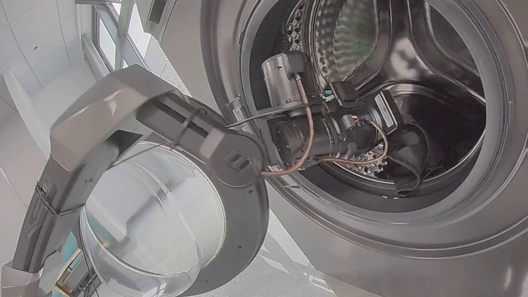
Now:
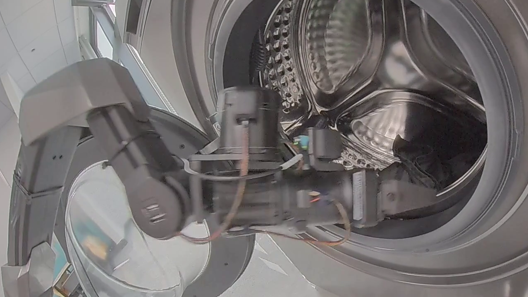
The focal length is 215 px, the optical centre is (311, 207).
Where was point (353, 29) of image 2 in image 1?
[360, 26]
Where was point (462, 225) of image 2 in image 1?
[467, 192]
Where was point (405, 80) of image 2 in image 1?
[410, 74]
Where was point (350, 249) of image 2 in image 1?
[360, 229]
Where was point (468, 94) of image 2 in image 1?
[469, 86]
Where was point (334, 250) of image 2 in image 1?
[345, 231]
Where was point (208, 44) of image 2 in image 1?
[238, 32]
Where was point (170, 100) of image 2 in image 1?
[190, 88]
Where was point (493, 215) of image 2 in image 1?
[493, 181]
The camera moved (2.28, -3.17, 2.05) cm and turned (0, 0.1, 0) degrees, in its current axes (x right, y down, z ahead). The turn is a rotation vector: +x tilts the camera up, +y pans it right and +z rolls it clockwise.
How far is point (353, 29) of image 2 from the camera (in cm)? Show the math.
Match in image 1: (360, 26)
Lens distortion: too large to triangulate
Depth ≈ 32.8 cm
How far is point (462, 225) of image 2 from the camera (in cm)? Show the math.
Match in image 1: (467, 192)
Lens distortion: too large to triangulate
Depth ≈ 17.1 cm
